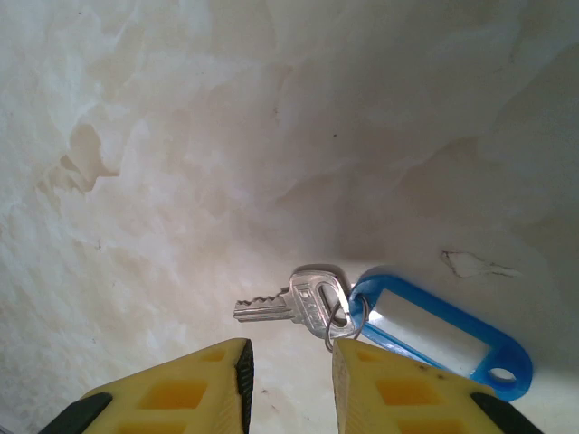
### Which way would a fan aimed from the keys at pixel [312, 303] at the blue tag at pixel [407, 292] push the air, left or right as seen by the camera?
Right

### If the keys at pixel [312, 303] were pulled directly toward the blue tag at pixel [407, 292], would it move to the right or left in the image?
Right

